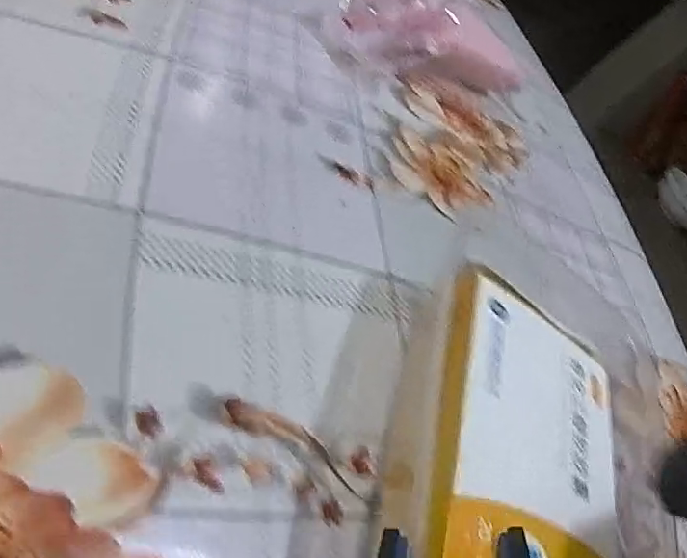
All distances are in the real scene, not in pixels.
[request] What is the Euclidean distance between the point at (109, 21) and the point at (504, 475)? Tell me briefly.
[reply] 25.5 centimetres
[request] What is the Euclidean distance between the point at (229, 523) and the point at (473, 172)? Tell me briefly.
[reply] 25.1 centimetres
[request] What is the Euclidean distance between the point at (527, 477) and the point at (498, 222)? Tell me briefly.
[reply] 19.2 centimetres
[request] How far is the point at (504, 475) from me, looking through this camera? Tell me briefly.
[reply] 14.4 centimetres from the camera.
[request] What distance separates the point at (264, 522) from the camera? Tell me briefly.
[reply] Roughly 15.1 centimetres from the viewpoint.
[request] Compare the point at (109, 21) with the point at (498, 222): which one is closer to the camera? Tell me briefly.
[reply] The point at (109, 21) sits closer.
